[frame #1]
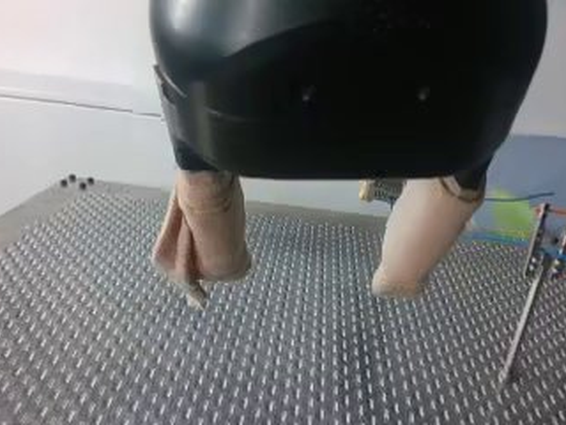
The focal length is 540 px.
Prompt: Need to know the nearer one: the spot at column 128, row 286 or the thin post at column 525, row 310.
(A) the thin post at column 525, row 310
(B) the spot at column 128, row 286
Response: A

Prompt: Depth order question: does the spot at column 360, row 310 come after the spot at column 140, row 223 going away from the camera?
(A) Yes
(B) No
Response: B

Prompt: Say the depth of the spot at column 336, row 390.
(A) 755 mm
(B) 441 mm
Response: B

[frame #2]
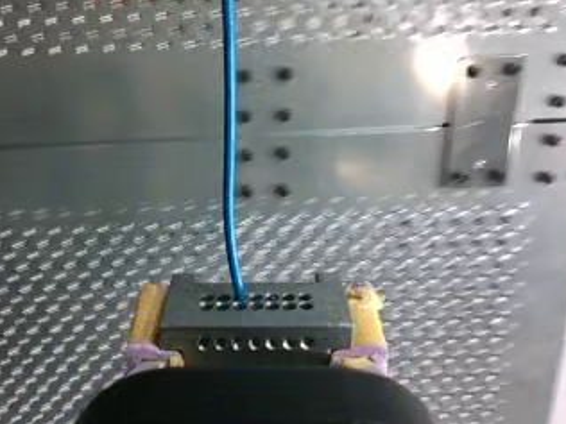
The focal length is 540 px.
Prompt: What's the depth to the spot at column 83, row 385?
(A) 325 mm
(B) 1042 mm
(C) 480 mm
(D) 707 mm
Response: C

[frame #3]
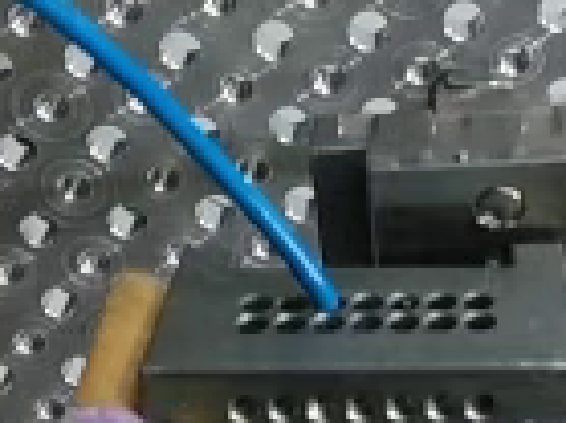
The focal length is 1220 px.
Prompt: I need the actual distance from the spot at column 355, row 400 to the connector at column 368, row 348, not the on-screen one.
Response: 5 mm

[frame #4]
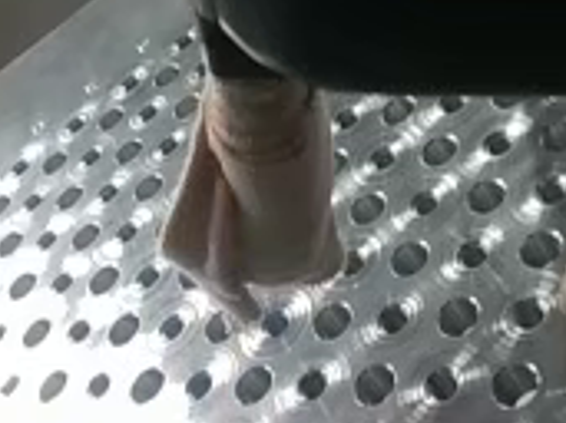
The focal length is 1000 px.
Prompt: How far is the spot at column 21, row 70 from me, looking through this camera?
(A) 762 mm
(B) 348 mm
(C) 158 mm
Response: B

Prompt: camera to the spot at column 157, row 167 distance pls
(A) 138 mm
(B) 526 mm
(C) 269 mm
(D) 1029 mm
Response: C

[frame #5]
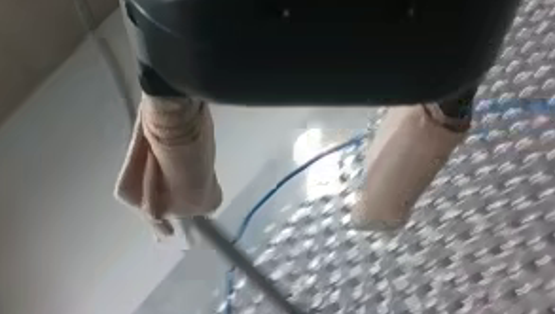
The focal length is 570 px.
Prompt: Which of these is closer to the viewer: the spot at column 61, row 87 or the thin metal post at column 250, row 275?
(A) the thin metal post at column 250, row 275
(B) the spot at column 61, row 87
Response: A

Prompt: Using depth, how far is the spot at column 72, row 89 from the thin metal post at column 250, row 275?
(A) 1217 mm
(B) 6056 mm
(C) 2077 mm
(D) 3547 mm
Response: C

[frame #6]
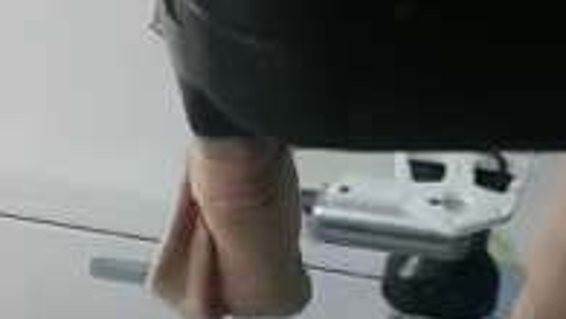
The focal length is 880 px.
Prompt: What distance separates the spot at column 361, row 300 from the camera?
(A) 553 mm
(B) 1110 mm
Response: B

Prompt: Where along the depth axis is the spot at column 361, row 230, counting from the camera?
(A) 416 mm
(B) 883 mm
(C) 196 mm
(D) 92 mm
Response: A

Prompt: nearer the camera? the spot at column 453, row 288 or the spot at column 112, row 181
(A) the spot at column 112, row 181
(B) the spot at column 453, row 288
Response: B

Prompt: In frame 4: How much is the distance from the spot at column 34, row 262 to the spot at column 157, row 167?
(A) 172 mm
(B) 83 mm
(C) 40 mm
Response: C

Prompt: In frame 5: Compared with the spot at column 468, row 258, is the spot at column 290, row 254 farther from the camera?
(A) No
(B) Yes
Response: B

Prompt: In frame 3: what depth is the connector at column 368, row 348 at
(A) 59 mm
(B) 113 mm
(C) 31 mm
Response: B

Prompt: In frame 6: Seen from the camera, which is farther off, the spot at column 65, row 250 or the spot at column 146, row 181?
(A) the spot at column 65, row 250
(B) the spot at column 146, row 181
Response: B

